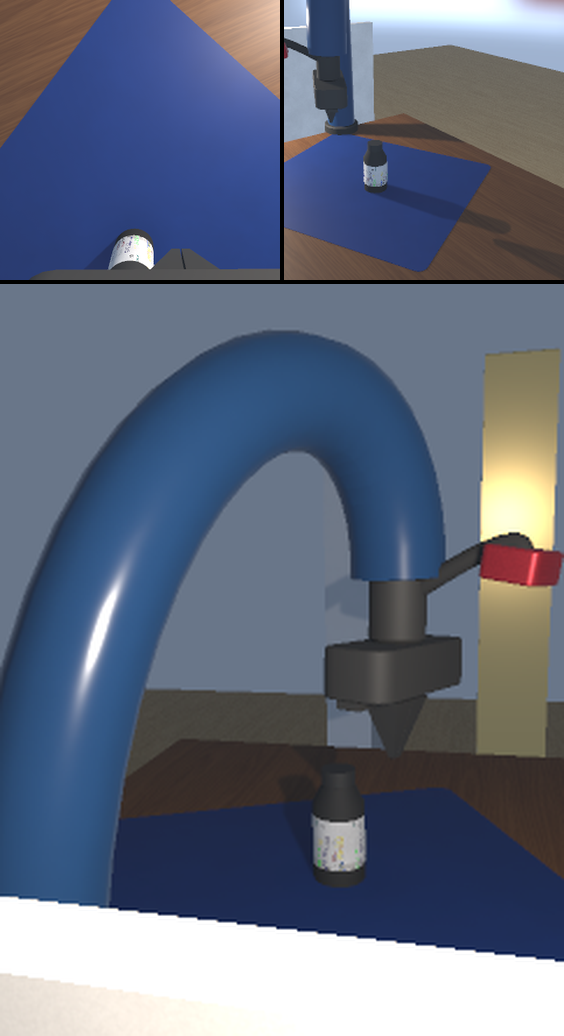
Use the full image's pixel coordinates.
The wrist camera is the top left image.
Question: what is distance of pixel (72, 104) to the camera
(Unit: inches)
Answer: About 10.6 in

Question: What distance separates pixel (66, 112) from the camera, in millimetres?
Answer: About 270 mm

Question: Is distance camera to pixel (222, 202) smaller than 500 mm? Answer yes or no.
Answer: Yes

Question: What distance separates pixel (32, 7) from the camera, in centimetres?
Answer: About 25.8 cm

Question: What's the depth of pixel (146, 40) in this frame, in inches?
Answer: About 10.0 in

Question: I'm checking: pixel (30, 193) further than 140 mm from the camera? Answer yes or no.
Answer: Yes

